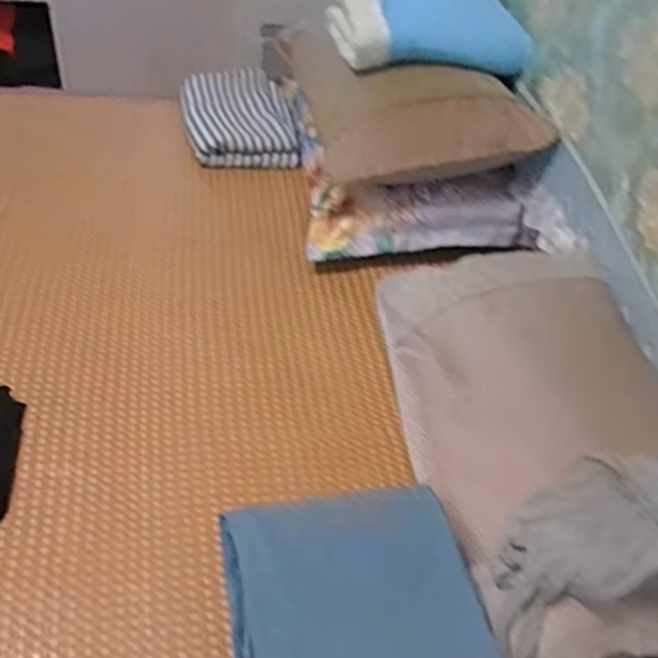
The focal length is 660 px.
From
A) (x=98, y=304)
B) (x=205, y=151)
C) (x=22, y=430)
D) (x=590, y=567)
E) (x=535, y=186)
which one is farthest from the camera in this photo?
(x=205, y=151)

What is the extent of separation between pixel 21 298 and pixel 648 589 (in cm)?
109.6

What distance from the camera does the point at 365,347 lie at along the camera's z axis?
117.4 centimetres

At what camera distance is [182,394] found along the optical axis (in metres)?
1.08

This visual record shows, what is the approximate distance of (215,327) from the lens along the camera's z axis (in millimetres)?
1206

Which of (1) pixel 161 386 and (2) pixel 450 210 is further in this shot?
(2) pixel 450 210

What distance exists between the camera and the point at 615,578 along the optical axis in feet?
2.34

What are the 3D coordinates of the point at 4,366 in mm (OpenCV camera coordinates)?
(-543, 63, 1083)

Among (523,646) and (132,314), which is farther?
(132,314)

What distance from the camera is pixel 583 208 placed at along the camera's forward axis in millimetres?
1236

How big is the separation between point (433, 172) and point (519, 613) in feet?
2.79

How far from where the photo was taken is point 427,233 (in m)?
1.34

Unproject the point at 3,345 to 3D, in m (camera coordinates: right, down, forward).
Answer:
(-0.565, 0.029, 1.124)

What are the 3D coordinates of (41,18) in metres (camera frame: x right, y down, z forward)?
(-1.096, -1.178, 2.527)

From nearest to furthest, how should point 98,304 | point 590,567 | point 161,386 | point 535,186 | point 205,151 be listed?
point 590,567 → point 161,386 → point 98,304 → point 535,186 → point 205,151

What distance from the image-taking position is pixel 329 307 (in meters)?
1.26

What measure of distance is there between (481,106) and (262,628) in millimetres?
996

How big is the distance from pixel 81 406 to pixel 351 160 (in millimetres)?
683

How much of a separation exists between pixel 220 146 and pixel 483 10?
64.6 cm

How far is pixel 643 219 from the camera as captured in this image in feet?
3.48

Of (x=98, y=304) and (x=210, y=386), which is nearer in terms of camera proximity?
(x=210, y=386)

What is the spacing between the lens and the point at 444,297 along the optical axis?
3.691 feet

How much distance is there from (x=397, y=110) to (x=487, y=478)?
2.445ft
